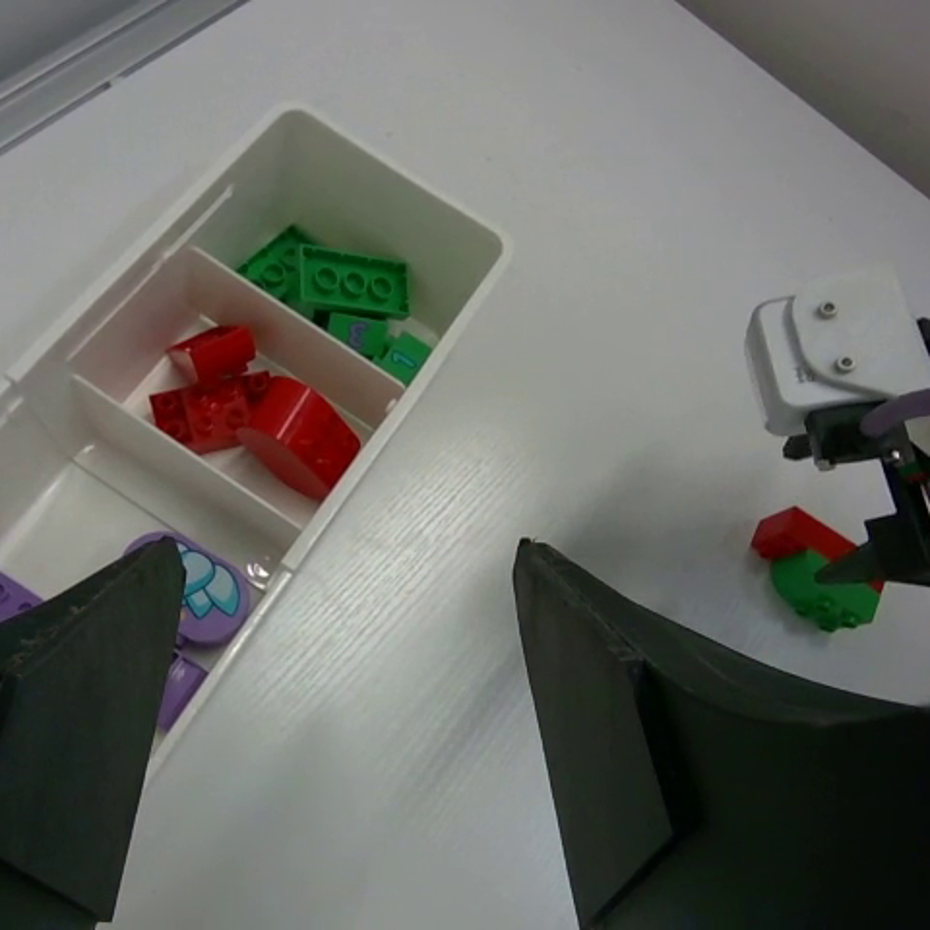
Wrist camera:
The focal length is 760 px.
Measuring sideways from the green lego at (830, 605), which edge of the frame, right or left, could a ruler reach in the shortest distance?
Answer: right
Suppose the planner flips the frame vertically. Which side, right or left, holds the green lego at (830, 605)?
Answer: right
